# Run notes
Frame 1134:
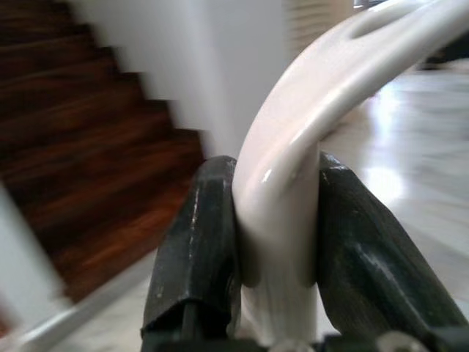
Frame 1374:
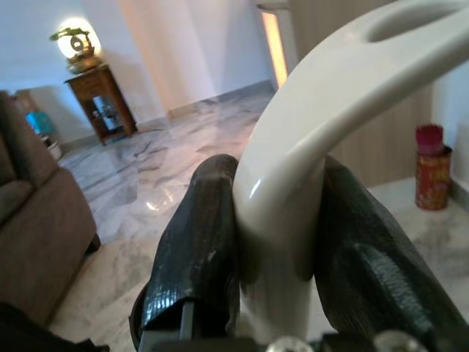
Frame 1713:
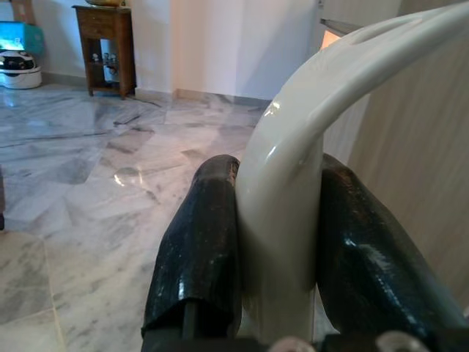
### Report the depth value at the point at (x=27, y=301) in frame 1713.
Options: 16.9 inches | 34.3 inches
34.3 inches

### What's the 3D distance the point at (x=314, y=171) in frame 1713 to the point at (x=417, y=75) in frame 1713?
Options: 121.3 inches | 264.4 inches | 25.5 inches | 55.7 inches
25.5 inches

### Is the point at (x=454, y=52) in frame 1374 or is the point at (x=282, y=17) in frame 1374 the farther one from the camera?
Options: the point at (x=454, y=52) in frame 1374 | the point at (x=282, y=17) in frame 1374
the point at (x=282, y=17) in frame 1374

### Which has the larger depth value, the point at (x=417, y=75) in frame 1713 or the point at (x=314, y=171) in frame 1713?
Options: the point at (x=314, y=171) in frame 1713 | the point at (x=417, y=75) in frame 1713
the point at (x=417, y=75) in frame 1713

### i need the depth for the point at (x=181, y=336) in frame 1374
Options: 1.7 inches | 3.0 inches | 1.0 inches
3.0 inches

